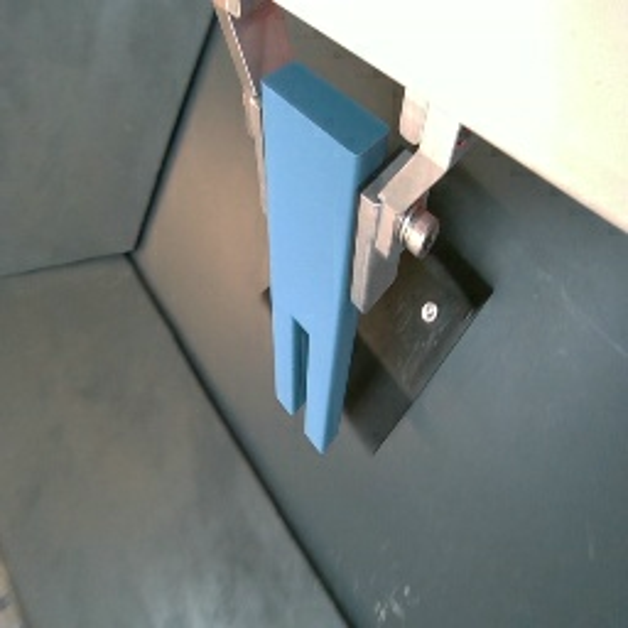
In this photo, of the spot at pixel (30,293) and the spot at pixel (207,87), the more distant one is the spot at pixel (30,293).
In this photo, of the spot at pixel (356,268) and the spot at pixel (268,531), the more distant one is the spot at pixel (268,531).
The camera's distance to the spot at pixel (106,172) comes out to thirty-eight centimetres.
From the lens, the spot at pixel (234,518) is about thirty-four centimetres away.
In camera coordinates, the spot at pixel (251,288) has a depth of thirty-four centimetres.
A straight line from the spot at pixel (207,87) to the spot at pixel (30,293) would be twenty-six centimetres long.
